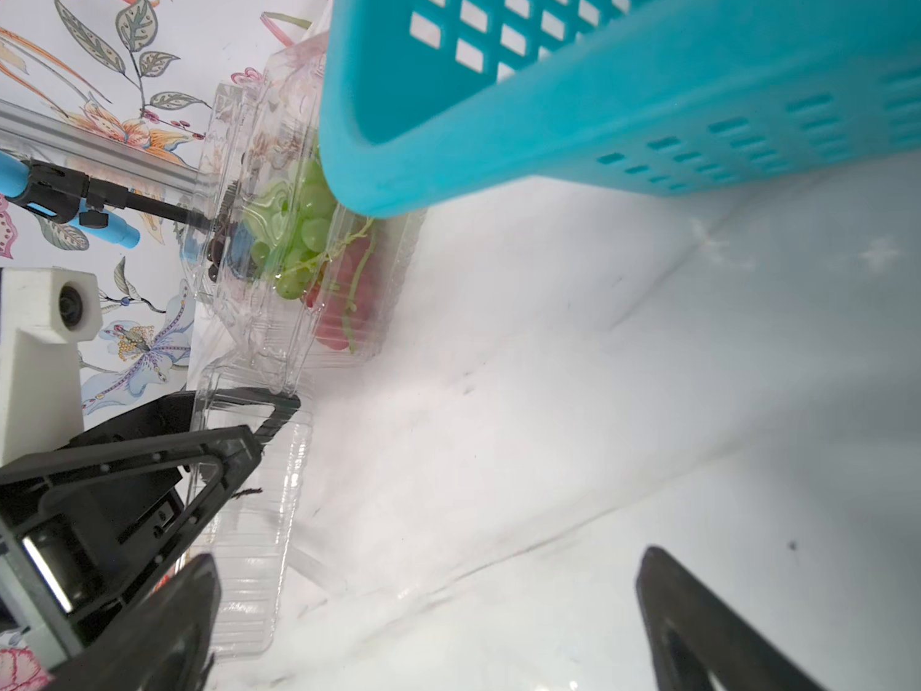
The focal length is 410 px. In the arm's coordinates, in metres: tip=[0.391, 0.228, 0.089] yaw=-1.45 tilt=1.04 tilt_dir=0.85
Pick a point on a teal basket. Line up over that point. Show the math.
Teal basket: at (490, 95)
Going straight down, the gripper lands at: (588, 544)
Offset right in the picture: about 0.043 m, ignoring height (the point only appears left of the landing spot because of the viewpoint)
Offset up in the picture: about 0.080 m
Picture right, in the arm's axes = (cos(yaw), sin(yaw)) = (cos(-1.45), sin(-1.45)) = (0.121, -0.993)
Picture up, in the arm's axes = (-sin(yaw), cos(yaw)) = (0.993, 0.121)
Move = offset right * picture right + offset up * picture up = 0.043 * (0.121, -0.993) + 0.080 * (0.993, 0.121) = (0.085, -0.033) m
New position = tip + move = (0.391, 0.228) + (0.085, -0.033) = (0.476, 0.195) m
Distance to move = sqrt(0.085^2 + (-0.033)^2) = 0.091 m
Lined up already (within 0.02 m)? 0.091 >= 0.02, so no
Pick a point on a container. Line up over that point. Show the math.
Container: at (301, 266)
Going straight down, the gripper lands at: (588, 544)
Offset right in the picture: about -0.122 m
Offset up in the picture: about 0.121 m
Picture right, in the arm's axes = (cos(yaw), sin(yaw)) = (cos(-1.45), sin(-1.45)) = (0.121, -0.993)
Picture up, in the arm's axes = (-sin(yaw), cos(yaw)) = (0.993, 0.121)
Move = offset right * picture right + offset up * picture up = -0.122 * (0.121, -0.993) + 0.121 * (0.993, 0.121) = (0.105, 0.136) m
New position = tip + move = (0.391, 0.228) + (0.105, 0.136) = (0.496, 0.364) m
Distance to move = sqrt(0.105^2 + 0.136^2) = 0.172 m
Lined up already (within 0.02 m)? 0.172 >= 0.02, so no
